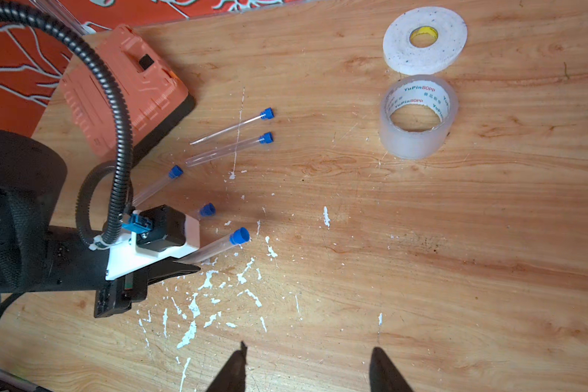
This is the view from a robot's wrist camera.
Say whether the white tape roll at (410, 60) is less than 27 cm from the pincer tips. Write 1 for yes and 0 for no.

0

Say whether the blue stopper at (240, 238) is less than 40 cm from the pincer tips. Write 1 for yes and 0 for no.

1

